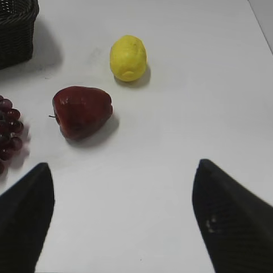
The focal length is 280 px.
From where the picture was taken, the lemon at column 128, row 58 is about 17 in away.
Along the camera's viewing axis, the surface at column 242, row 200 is 3 in out.
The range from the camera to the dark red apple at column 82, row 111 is 14 in.
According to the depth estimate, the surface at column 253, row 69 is 19 in from the camera.
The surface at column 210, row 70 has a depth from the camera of 19 in.
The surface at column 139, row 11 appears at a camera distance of 23 in.
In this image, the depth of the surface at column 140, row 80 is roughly 18 in.
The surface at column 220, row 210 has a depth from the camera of 4 in.
